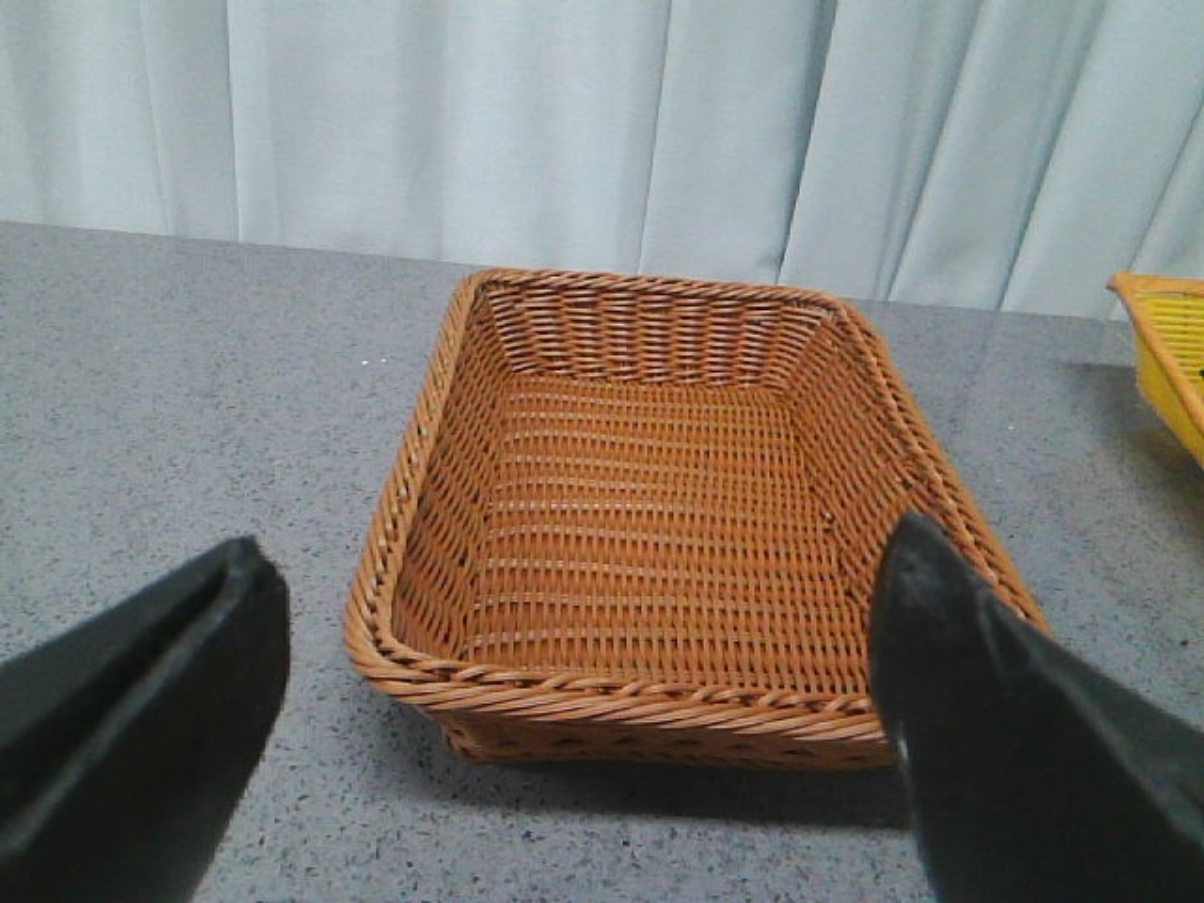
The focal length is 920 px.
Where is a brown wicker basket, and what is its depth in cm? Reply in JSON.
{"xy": [653, 478], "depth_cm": 47.9}
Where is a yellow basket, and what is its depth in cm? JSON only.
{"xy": [1163, 305], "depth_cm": 60.7}
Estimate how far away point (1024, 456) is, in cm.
56.0
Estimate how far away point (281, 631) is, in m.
0.10
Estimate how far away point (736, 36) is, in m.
0.65
